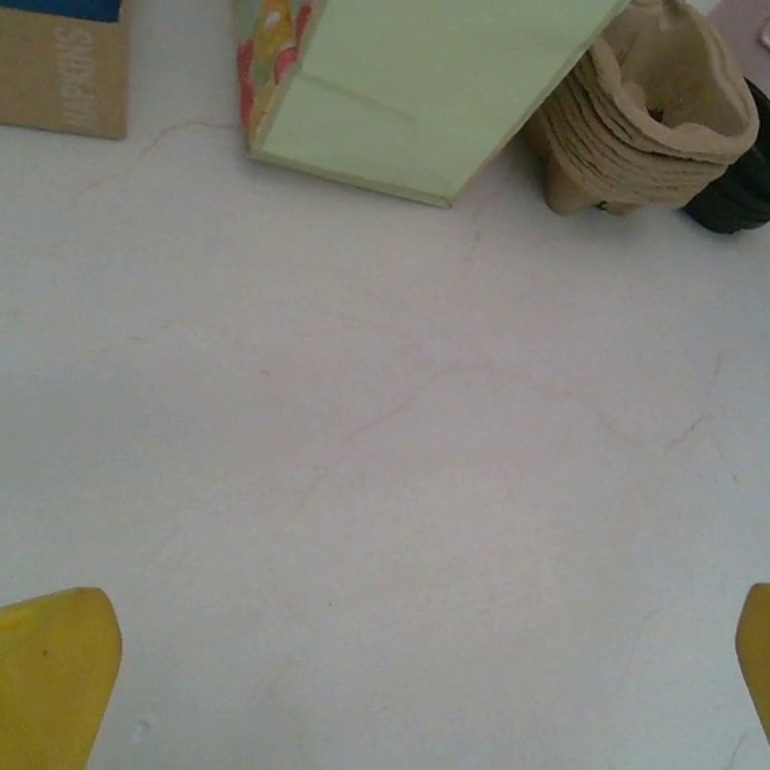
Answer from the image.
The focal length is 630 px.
Q: how far should the hand go to the side and up or down to be in front of the bag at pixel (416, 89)
In centimeters, please. Say it as you would aloud.
A: left by zero centimetres, up by seven centimetres
Q: Looking down the gripper's axis, how far ahead of the tips is the bag (centimeters)? Say it as you would aloud.
A: twenty-two centimetres
